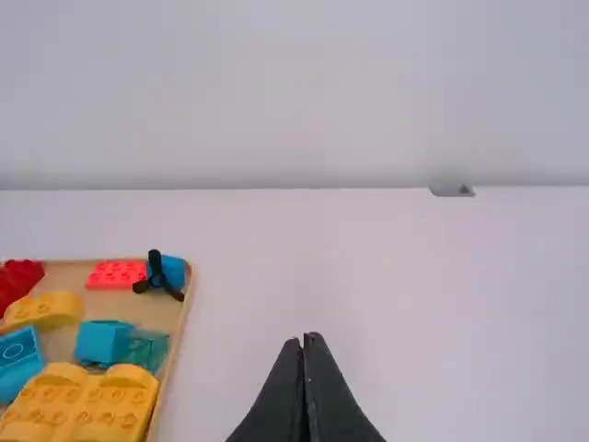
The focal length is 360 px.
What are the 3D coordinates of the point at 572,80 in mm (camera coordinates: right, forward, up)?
(393, 518, 209)

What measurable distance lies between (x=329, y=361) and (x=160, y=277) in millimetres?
315

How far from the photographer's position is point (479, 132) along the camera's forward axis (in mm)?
555

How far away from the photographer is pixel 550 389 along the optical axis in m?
0.286

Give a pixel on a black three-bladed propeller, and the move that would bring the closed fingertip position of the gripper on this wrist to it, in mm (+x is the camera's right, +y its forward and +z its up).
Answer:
(156,278), offset (-144, 259, -19)

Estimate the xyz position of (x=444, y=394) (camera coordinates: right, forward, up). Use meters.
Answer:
(0.112, 0.282, -0.135)

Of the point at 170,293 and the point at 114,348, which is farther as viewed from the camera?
the point at 170,293

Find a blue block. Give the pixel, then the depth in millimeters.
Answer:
(172,269), 358 millimeters

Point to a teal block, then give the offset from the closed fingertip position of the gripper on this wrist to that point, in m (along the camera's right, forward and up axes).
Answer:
[101, 341], offset (-0.163, 0.194, -0.060)

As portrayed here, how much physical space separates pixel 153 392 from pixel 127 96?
427 millimetres

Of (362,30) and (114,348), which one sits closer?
(114,348)

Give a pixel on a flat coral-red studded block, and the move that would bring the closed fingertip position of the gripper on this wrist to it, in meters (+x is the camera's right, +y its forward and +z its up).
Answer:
(117, 274), offset (-0.196, 0.282, -0.019)

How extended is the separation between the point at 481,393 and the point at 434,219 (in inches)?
10.14

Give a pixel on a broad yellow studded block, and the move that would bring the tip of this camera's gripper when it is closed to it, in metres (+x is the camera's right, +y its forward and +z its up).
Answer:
[78, 405], offset (-0.154, 0.150, -0.090)

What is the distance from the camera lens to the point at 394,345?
12.64 inches

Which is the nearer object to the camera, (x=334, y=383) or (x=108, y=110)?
(x=334, y=383)

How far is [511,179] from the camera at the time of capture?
0.596m

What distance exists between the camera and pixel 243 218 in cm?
49.3

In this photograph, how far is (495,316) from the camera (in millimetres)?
350

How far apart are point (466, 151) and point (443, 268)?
0.831 feet

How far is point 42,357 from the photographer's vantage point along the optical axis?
0.935 feet

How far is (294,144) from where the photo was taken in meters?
0.559
